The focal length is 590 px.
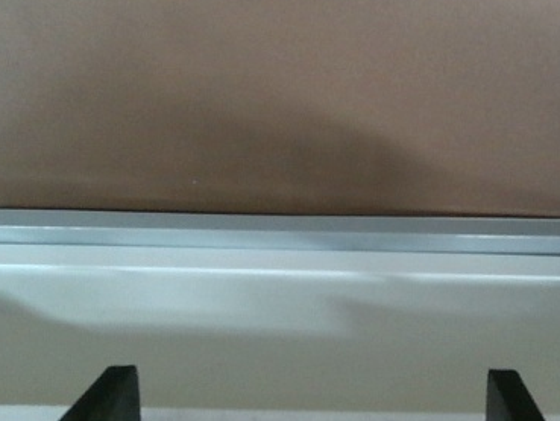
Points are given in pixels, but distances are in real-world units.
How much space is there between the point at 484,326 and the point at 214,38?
0.140m

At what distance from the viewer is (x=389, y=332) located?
220 millimetres

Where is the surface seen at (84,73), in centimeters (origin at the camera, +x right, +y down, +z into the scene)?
(-6.5, -4.6, 20.4)

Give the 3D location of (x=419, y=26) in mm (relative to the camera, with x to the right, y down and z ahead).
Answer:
(43, -57, 177)

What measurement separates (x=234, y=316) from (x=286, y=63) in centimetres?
9.4

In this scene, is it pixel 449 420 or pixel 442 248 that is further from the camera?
pixel 442 248

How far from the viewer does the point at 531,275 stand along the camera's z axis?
0.197 m

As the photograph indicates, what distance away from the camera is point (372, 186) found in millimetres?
213

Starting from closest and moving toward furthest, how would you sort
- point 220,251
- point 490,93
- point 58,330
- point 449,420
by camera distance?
point 449,420, point 490,93, point 220,251, point 58,330

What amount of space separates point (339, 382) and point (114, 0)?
164 mm

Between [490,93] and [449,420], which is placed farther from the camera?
[490,93]

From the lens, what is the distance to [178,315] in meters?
0.223

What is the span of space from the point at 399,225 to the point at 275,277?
0.048 metres

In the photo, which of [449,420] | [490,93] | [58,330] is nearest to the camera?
[449,420]

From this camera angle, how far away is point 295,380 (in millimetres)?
242

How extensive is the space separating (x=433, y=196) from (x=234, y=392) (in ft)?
0.380

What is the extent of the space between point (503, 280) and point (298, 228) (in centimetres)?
7.4

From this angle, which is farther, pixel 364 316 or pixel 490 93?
pixel 364 316

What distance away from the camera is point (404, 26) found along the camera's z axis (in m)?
0.178

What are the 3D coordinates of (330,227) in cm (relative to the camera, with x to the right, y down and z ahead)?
(1.8, 0.6, 20.9)

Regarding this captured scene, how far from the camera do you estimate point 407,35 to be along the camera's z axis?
179 millimetres

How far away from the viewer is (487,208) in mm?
212

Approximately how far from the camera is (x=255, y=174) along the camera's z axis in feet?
0.712
